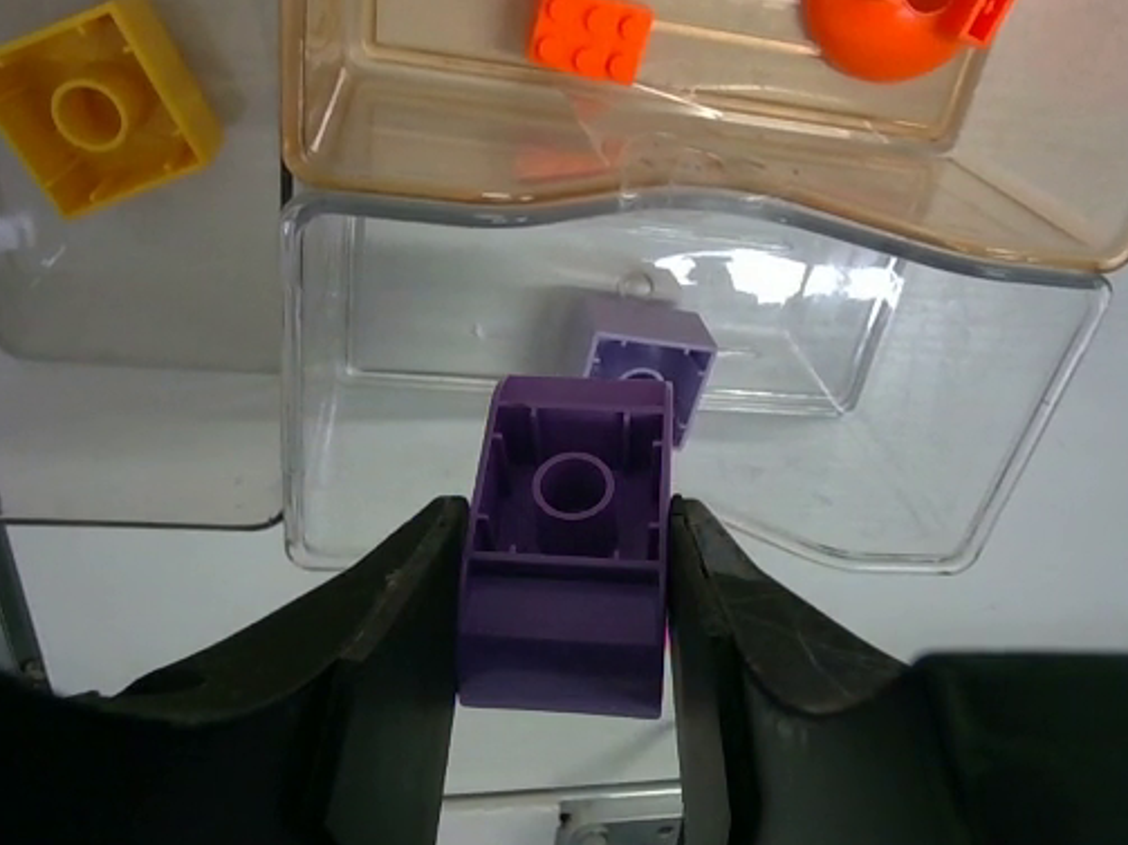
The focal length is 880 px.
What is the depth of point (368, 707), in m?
0.08
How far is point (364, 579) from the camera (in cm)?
10.4
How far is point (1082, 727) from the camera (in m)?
0.03
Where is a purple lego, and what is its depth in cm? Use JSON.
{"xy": [564, 563], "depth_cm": 13.0}
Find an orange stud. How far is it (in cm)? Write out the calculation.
Pixel: (588, 36)
Opposite edges: (536, 18), (643, 51)
Span in pixels = sqrt((643 - 536)**2 + (51 - 18)**2) = 112 px
True span ~ 2.4 cm
Depth = focal length * true span / span in pixels = 880 * 2.4 / 112 = 18.9 cm
